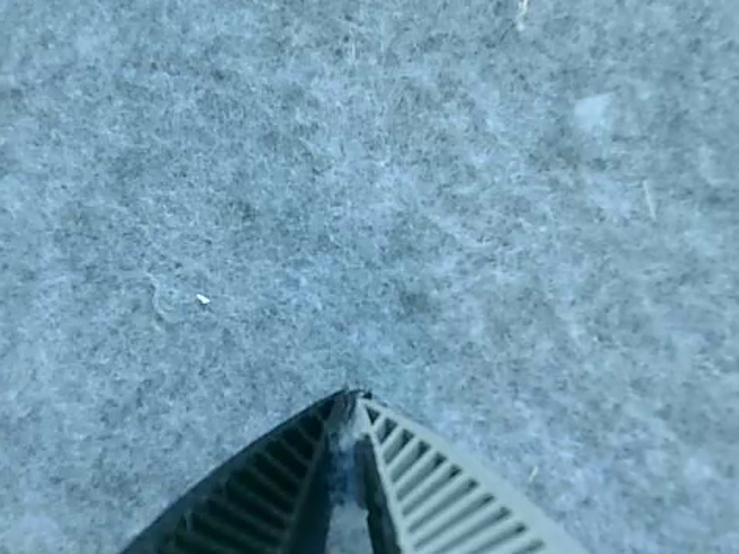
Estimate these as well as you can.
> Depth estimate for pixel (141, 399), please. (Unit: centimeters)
13.9 centimeters
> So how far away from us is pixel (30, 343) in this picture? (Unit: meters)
0.144 meters
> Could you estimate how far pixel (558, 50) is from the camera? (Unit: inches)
5.1 inches
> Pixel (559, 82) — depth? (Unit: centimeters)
12.9 centimeters
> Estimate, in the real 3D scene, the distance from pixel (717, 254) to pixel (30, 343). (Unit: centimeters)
13.2 centimeters
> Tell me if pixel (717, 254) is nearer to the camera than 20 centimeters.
Yep
